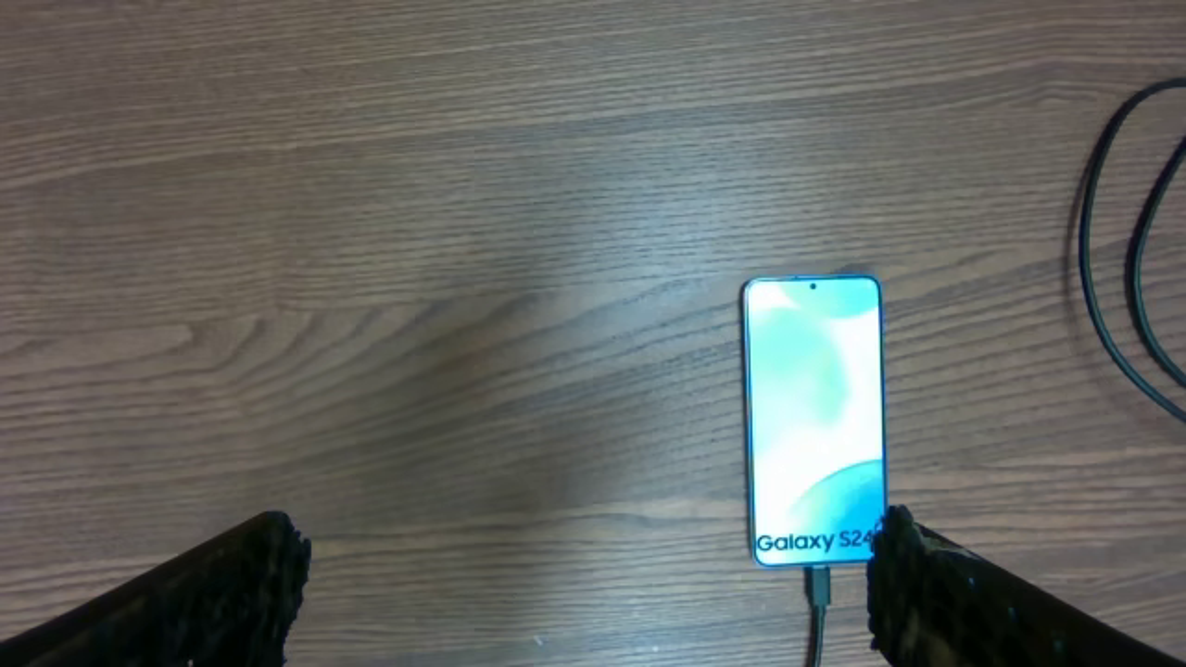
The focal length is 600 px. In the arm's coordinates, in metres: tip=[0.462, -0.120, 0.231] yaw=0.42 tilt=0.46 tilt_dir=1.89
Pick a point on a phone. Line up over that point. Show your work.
Phone: at (808, 314)
Spot straight below the gripper: (571, 397)
Offset right in the picture ≈ 0.128 m
Offset up in the picture ≈ 0.047 m
Picture right, in the arm's axes = (cos(yaw), sin(yaw)) = (cos(0.42), sin(0.42)) = (0.913, 0.408)
Picture up, in the arm's axes = (-sin(yaw), cos(yaw)) = (-0.408, 0.913)
Move = offset right × picture right + offset up × picture up = 0.128 × (0.913, 0.408) + 0.047 × (-0.408, 0.913) = (0.098, 0.095) m
Target = tip + move = (0.462, -0.120) + (0.098, 0.095) = (0.560, -0.025) m
Length of the move = √(0.098² + 0.095²) = 0.136 m
Lined up before moving (within 0.02 m)? 0.136 ≥ 0.02, so no
